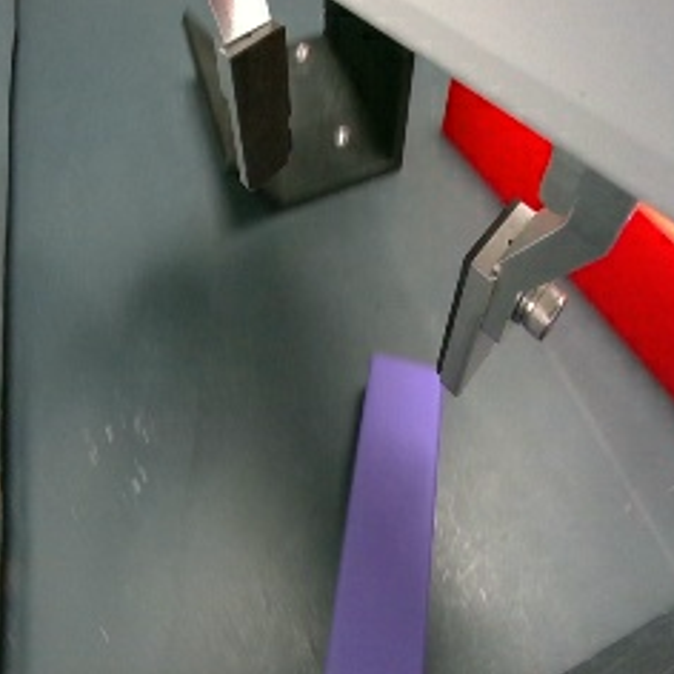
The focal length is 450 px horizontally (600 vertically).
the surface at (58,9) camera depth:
14 in
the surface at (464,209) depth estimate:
10 in
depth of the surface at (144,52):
13 in
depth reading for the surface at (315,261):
10 in
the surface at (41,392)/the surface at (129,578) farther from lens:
The surface at (41,392)
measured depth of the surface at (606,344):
9 in
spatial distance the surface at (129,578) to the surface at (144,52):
11 in
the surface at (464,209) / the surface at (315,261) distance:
4 in
